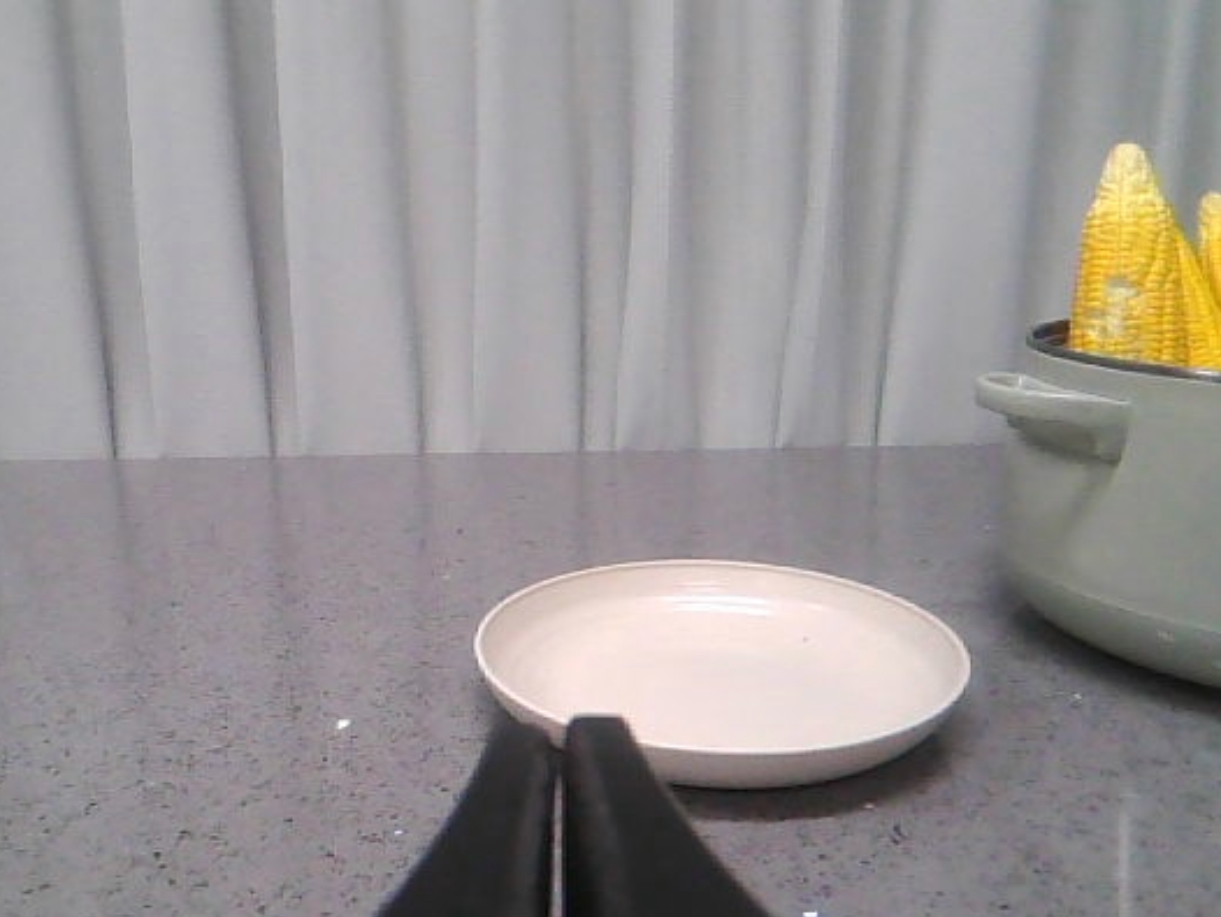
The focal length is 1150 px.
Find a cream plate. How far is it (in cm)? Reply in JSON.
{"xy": [753, 674], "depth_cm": 48.6}
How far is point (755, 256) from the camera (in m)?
0.906
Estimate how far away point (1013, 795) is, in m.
0.406
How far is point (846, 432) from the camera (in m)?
0.940
